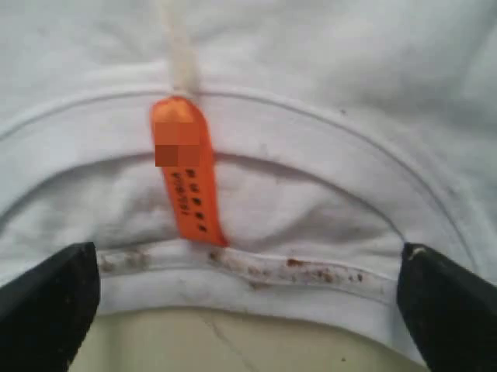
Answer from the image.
Ignoring sideways offset, the ribbed collar at pixel (255, 271) is ahead of the fingertips along the approach axis by 1 cm.
